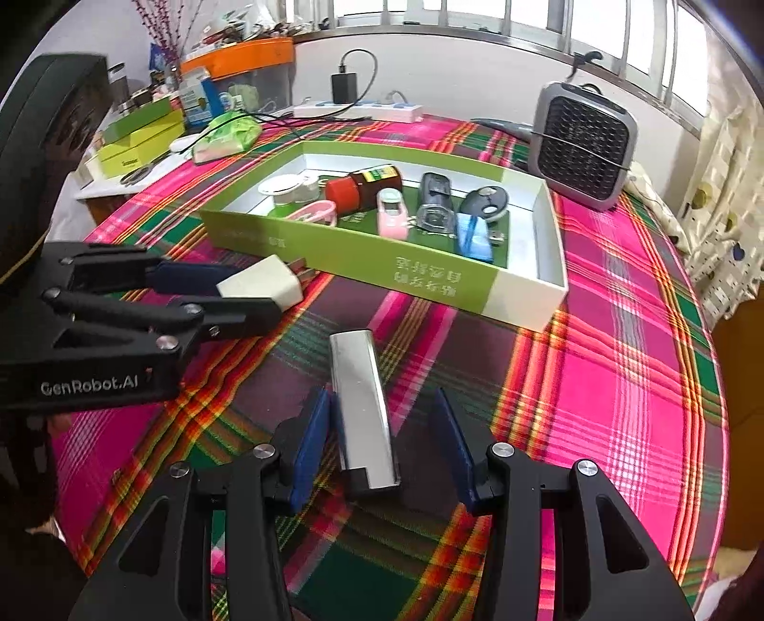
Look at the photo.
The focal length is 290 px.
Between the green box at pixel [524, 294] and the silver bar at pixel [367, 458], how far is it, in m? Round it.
0.10

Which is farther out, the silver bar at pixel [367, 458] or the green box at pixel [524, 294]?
green box

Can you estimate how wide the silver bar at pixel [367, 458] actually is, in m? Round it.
0.02

